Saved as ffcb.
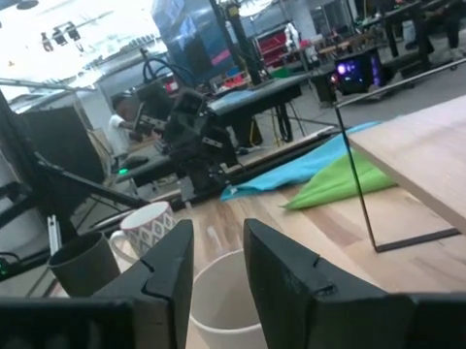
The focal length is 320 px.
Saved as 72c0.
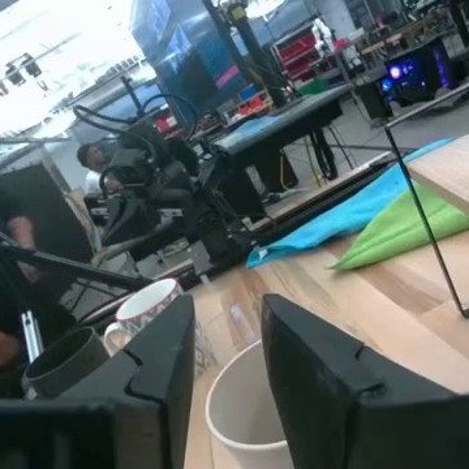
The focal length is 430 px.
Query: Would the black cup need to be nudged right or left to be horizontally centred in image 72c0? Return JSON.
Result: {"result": "right"}
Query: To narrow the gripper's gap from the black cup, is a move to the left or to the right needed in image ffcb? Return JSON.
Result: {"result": "left"}
